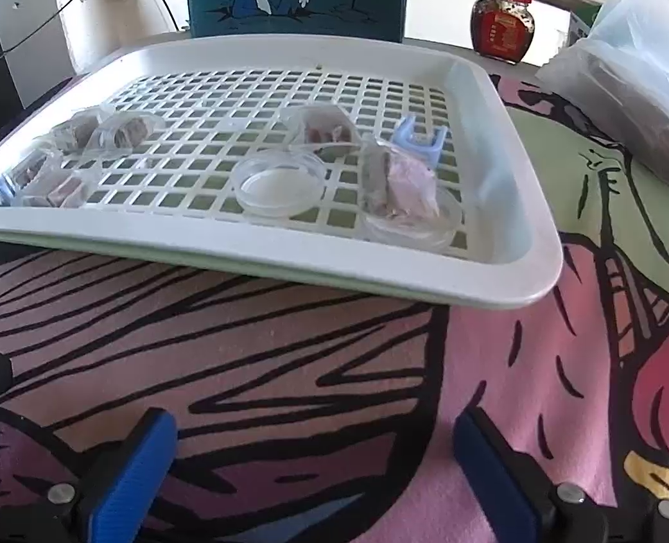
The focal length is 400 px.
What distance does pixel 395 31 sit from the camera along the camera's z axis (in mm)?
375

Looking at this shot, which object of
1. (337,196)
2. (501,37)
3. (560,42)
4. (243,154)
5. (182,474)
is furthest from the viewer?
(560,42)

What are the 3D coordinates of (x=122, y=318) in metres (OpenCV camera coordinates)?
(-0.084, 0.017, 0.139)

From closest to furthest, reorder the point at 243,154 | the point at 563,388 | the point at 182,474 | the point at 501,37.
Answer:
the point at 182,474, the point at 563,388, the point at 243,154, the point at 501,37

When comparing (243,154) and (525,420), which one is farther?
(243,154)

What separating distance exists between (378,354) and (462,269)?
1.66 inches

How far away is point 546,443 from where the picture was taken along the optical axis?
10.9cm

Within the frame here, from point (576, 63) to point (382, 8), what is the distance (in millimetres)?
209

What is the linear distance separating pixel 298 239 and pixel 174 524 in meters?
0.09

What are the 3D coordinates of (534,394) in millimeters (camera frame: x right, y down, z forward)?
(71, 42, 122)

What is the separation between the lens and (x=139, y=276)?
0.502 ft

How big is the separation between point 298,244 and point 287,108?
0.15 meters

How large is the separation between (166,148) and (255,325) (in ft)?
0.43

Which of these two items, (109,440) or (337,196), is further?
(337,196)

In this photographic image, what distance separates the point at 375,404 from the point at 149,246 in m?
0.09

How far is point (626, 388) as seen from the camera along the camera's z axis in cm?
12.1

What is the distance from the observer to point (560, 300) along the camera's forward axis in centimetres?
15.1

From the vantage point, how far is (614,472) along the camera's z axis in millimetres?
99

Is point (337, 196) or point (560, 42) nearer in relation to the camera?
point (337, 196)

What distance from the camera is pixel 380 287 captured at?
112 mm

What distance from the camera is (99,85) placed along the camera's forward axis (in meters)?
0.26

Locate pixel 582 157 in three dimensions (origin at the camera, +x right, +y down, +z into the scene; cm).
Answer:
(18.4, -8.8, 24.2)

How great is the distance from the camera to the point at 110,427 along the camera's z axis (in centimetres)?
10.8
